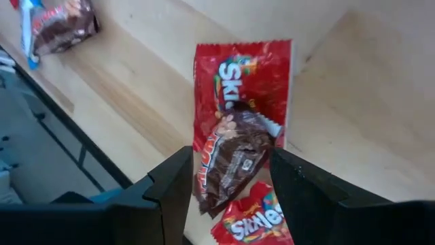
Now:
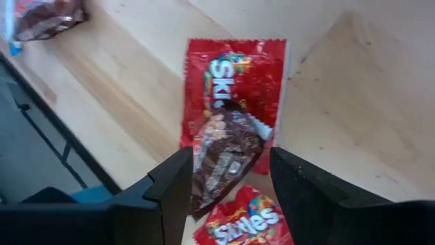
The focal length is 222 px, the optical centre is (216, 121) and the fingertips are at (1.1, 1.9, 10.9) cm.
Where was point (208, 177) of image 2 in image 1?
[222, 175]
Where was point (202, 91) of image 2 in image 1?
[212, 93]
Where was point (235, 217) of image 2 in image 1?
[250, 212]
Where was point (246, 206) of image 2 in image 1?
[260, 201]
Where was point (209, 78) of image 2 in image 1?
[218, 81]
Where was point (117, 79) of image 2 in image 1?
[130, 85]
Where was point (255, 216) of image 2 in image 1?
[269, 211]
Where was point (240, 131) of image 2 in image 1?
[250, 130]
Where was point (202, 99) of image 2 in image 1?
[212, 101]
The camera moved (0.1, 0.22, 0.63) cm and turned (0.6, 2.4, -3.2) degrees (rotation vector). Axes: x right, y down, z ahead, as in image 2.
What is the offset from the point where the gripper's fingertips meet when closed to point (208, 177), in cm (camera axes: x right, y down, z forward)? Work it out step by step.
In image 1: (222, 175)
Lens distortion: small
With the camera's turn undone = (222, 175) rotated by (-0.6, -2.4, 3.2) degrees = (210, 177)
Parallax in x = 210 - 208 = 2 px, too small to triangulate
Depth ≈ 14.7 cm
Right of the camera = (x - centre x) · depth / focal length = (208 - 216) · 14.7 / 222 = -0.5 cm
Down from the camera = (y - centre y) · depth / focal length = (177 - 121) · 14.7 / 222 = 3.7 cm
Offset = (right, down, depth) - fingertips = (-0.5, 3.7, 14.7) - (1.1, 1.9, 10.9) = (-1.6, 1.8, 3.8) cm
Is that point where the fingertips would close? no
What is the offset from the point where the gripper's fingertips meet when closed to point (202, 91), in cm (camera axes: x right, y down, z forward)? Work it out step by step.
In image 1: (212, 93)
Lens distortion: small
With the camera's turn undone = (212, 93) rotated by (-0.6, -2.4, 3.2) degrees = (204, 95)
Parallax in y = 95 - 91 = 4 px, too small to triangulate
Depth ≈ 14.6 cm
Right of the camera = (x - centre x) · depth / focal length = (202 - 216) · 14.6 / 222 = -0.9 cm
Down from the camera = (y - centre y) · depth / focal length = (91 - 121) · 14.6 / 222 = -2.0 cm
Offset = (right, down, depth) - fingertips = (-0.9, -2.0, 14.6) - (1.1, 1.9, 10.9) = (-2.0, -3.9, 3.7) cm
Is that point where the fingertips would close? no
